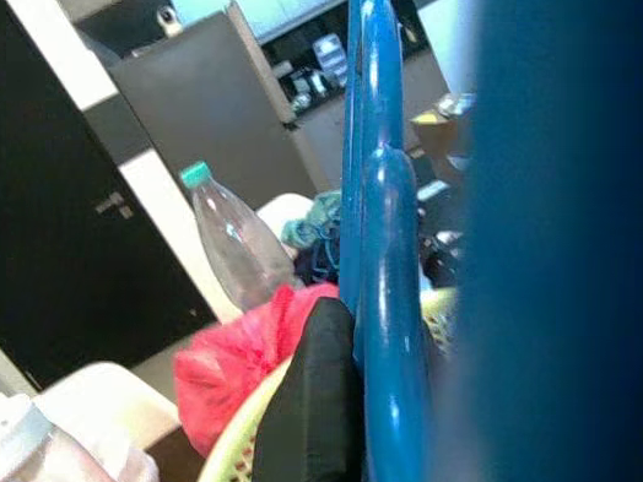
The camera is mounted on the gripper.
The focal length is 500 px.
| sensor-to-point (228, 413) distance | 400 mm. |
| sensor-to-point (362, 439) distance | 70 mm. |
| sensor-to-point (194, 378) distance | 430 mm. |
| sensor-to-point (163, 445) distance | 598 mm. |
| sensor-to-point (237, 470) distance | 314 mm. |
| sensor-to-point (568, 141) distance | 49 mm. |
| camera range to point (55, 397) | 713 mm. |
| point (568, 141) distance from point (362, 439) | 47 mm. |
